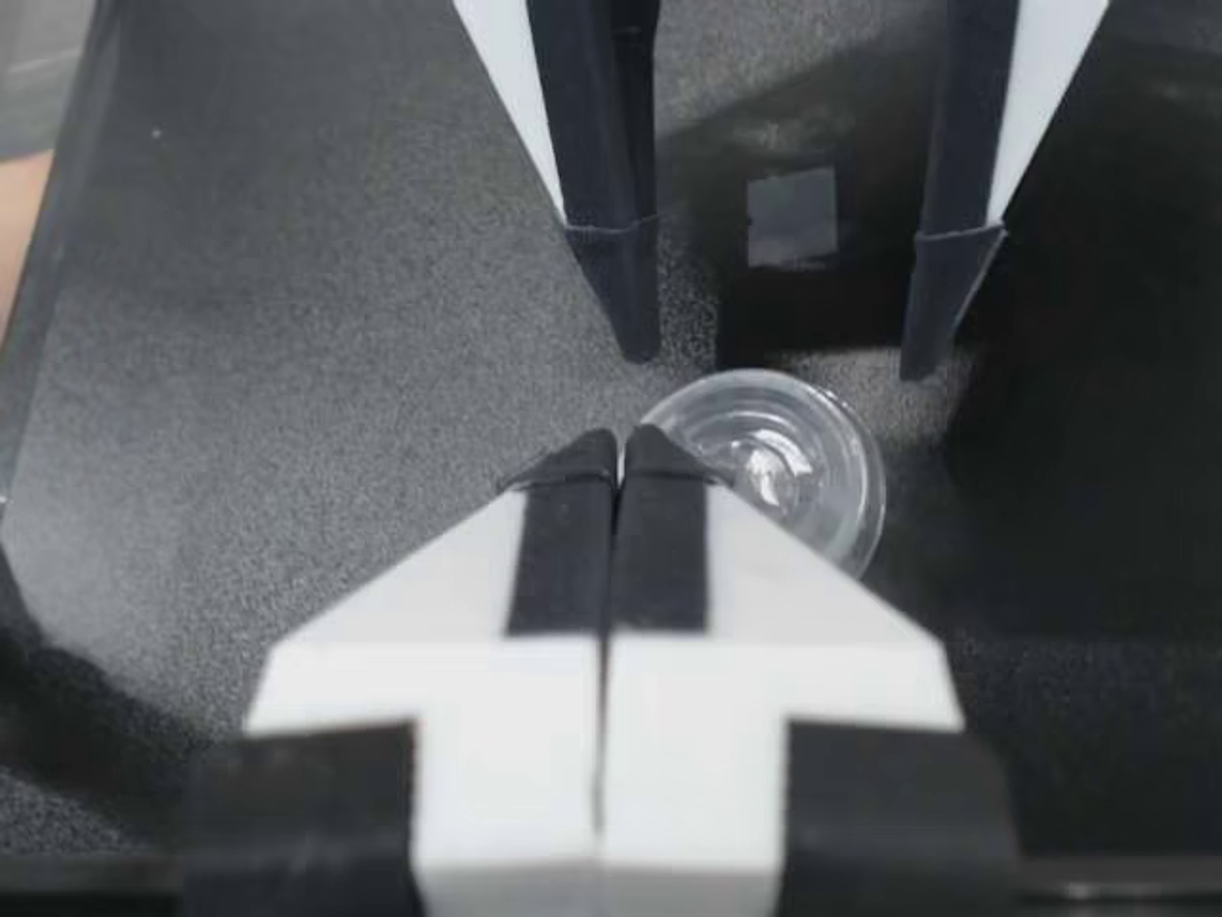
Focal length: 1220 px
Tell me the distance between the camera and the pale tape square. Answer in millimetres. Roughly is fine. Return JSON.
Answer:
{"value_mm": 255}
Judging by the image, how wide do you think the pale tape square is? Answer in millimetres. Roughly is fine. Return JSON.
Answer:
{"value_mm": 19}
